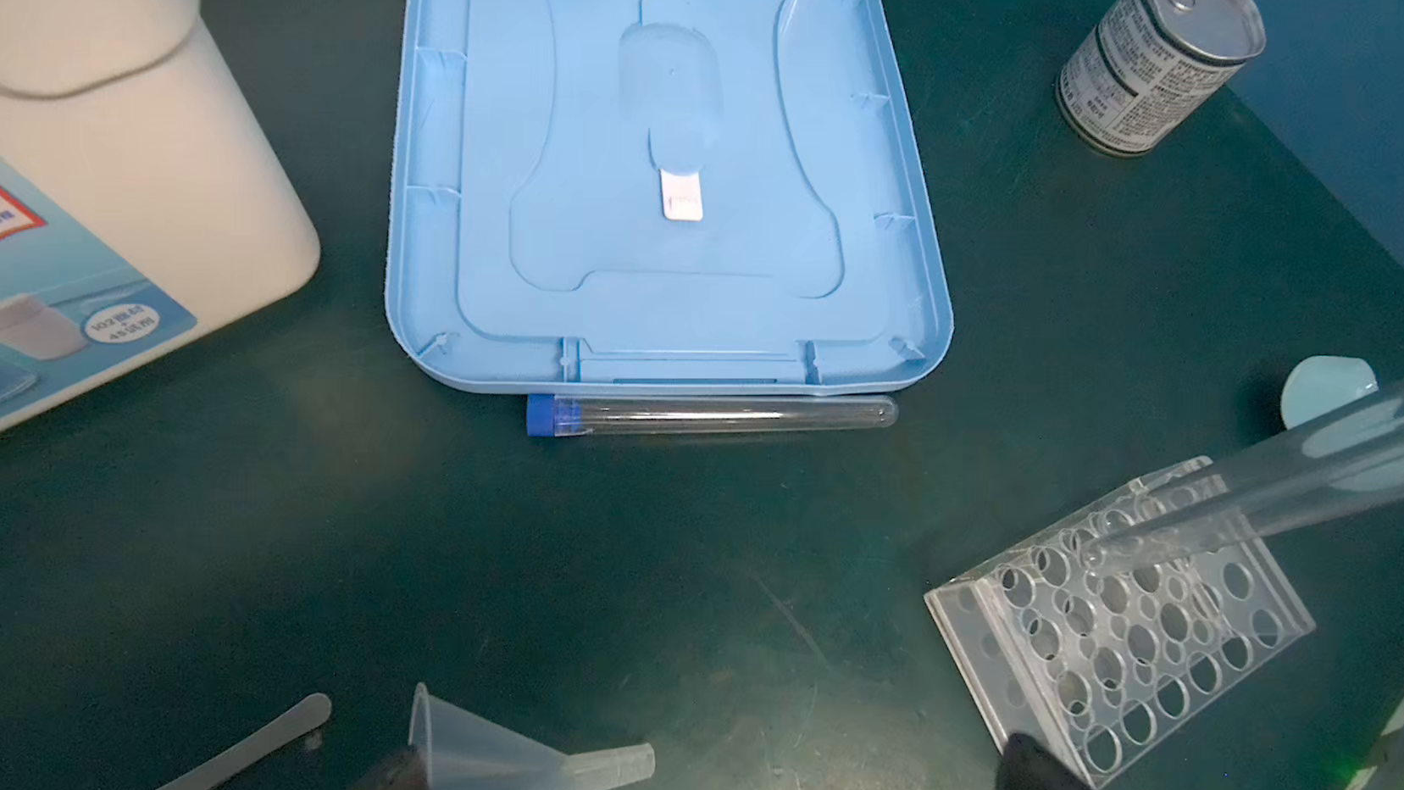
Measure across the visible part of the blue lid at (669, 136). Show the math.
Real size ≈ 25.1 cm
Opposite edges: (396, 136), (912, 136)
Apparent size = 912 - 396 = 516 px
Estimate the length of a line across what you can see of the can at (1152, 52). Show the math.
Real size ≈ 7.0 cm
Opposite edges: (1112, 6), (1198, 104)
Apparent size = √((1198 - 1112)² + (104 - 6)²) = 130 px
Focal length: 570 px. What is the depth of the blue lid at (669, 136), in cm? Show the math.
Depth = focal length × real size / apparent size = 570 × 25.1 / 516 = 27.7 cm
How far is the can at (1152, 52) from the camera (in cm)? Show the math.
Depth = focal length × real size / apparent size = 570 × 7.0 / 130 = 30.7 cm
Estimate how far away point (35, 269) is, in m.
0.150
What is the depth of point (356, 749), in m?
0.188
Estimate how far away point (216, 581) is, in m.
0.194
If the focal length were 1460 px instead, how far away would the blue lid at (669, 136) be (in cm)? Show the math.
Depth = focal length × real size / apparent size = 1460 × 25.1 / 516 = 71.0 cm
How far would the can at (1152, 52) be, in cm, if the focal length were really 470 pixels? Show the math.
Depth = focal length × real size / apparent size = 470 × 7.0 / 130 = 25.3 cm
